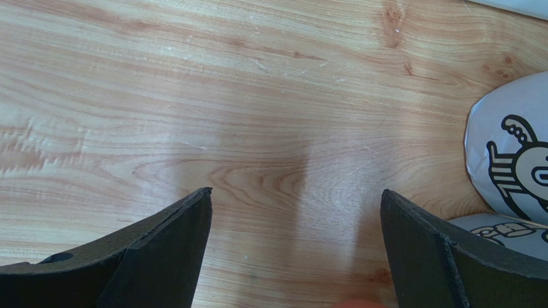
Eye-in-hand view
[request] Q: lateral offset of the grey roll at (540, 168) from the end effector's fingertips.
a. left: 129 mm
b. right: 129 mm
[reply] b.
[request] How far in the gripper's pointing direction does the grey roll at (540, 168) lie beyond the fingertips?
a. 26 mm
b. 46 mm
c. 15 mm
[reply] a.
